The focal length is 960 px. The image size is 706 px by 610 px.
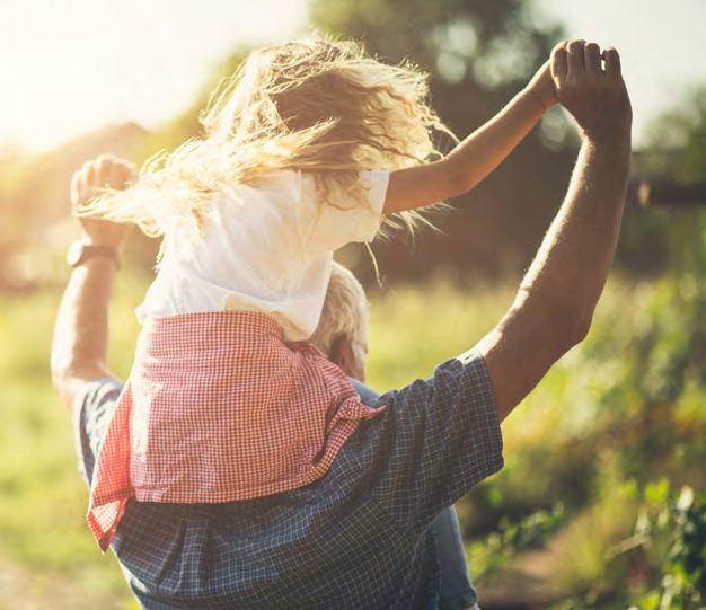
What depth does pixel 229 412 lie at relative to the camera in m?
1.70

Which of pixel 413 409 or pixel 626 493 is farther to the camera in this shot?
pixel 626 493

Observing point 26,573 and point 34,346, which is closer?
point 26,573

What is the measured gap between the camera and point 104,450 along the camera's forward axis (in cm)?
187

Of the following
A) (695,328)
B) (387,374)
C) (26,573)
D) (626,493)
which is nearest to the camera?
(626,493)

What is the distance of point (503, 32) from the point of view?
19.4 m

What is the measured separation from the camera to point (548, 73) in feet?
5.71

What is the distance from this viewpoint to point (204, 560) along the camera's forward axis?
1.72 meters

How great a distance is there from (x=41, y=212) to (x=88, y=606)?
13.4 metres

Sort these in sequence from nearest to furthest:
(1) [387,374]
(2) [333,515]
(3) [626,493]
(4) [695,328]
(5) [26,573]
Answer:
1. (2) [333,515]
2. (3) [626,493]
3. (5) [26,573]
4. (4) [695,328]
5. (1) [387,374]

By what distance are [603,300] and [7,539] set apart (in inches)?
235

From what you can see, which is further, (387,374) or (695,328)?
(387,374)

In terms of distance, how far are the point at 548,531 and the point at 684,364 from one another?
12.6ft

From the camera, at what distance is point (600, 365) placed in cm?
688

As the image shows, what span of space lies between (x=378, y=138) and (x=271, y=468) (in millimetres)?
681

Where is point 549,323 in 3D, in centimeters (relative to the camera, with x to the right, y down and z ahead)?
(33, 3, 162)

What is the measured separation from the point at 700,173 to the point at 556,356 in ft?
10.6

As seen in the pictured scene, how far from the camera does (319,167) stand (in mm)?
1772

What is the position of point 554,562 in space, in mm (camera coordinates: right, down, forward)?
(1069, 1366, 5086)

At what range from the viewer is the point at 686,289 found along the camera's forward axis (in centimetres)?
655

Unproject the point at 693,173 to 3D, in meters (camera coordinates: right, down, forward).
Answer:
(1.62, -0.63, 4.57)

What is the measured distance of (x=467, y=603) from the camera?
73.1 inches

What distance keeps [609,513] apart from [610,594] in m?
0.85
